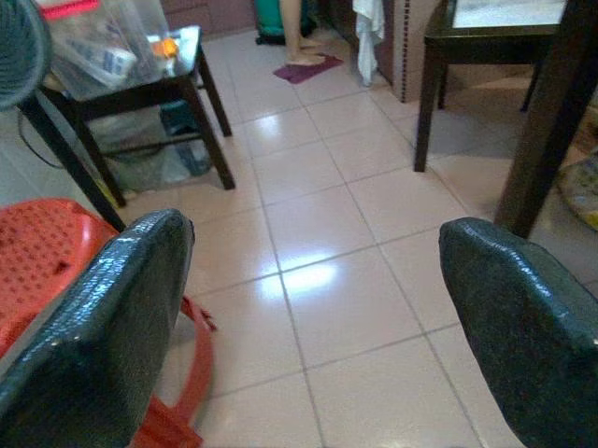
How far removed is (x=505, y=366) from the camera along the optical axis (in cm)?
7.3

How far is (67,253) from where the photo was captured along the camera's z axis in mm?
515

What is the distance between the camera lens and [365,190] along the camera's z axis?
3.755 ft

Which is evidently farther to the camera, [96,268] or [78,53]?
[78,53]

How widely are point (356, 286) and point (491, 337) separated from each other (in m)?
0.872

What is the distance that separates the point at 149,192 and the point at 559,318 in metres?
1.383

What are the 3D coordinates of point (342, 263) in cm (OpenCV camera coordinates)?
(11.2, 11.7, 98.1)

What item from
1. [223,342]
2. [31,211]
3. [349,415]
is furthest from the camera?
[223,342]

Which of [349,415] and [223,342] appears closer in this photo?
[349,415]

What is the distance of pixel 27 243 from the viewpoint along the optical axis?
1.786ft

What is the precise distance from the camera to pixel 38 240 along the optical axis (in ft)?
1.787

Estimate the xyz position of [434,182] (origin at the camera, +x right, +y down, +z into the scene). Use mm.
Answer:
(401, -106, 1119)

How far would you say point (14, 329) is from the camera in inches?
17.59

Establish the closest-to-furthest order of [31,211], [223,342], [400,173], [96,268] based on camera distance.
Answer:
1. [96,268]
2. [31,211]
3. [223,342]
4. [400,173]

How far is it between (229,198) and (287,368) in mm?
595

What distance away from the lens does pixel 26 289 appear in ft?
1.583

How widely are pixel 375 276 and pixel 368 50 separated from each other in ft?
3.130

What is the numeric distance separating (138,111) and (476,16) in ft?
3.112

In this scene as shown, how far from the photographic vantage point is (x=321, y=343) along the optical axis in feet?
2.797

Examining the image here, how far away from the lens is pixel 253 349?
872 millimetres

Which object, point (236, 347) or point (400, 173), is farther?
point (400, 173)

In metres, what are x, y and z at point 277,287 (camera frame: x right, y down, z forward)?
(-0.054, 0.175, 0.968)

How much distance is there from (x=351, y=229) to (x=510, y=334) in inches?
38.86
